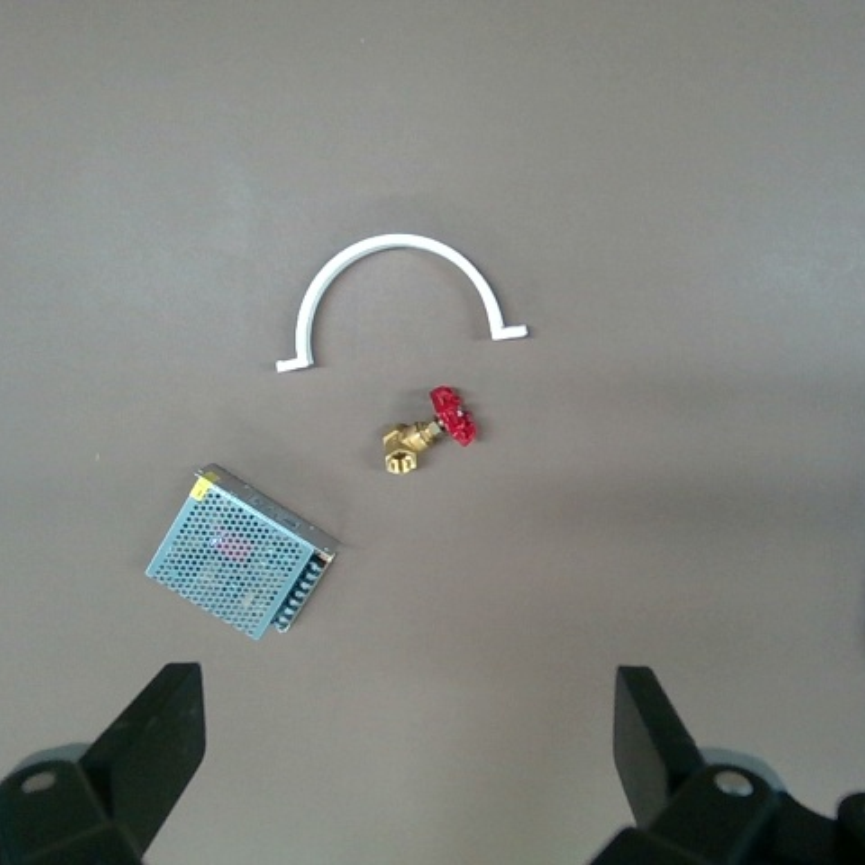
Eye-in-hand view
If you slide a sheet of paper down over the printed photo from its top edge, which of the red-handled brass valve or the white clamp gets hidden first?
=> the white clamp
If the gripper must move toward the white clamp, should it shift left or right in this view?
=> left
